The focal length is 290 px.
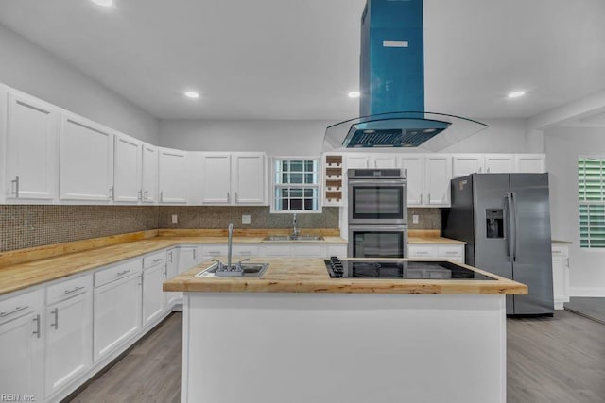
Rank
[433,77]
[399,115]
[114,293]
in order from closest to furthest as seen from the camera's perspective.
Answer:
[399,115]
[114,293]
[433,77]

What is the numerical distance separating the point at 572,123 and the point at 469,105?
1.83m

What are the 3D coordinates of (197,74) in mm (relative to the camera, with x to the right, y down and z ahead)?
(-1091, -1321, 2963)

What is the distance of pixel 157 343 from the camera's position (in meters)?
2.89

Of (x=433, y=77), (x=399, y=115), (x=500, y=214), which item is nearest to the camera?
(x=399, y=115)

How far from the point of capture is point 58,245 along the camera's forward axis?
2.66 meters

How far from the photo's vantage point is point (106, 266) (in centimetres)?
237

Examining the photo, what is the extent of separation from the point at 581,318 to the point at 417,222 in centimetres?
224

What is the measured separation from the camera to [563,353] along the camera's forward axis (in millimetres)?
2736

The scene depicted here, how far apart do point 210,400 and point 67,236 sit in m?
2.25

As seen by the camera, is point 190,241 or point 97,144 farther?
point 190,241

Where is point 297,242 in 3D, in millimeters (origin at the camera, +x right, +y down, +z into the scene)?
(-70, 548, 3857)

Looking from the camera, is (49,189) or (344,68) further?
(344,68)

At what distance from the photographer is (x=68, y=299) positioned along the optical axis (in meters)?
1.98

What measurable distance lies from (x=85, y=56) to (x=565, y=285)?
6.16 m

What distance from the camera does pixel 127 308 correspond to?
2666 mm

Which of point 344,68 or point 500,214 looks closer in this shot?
point 344,68

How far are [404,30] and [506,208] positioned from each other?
2.90 m

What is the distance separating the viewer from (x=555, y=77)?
3.05 meters

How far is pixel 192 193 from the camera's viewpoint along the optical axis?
409cm

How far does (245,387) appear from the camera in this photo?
1681mm

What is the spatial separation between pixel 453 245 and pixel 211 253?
127 inches

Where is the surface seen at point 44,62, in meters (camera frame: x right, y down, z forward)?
(-2.27, -1.22, 2.52)
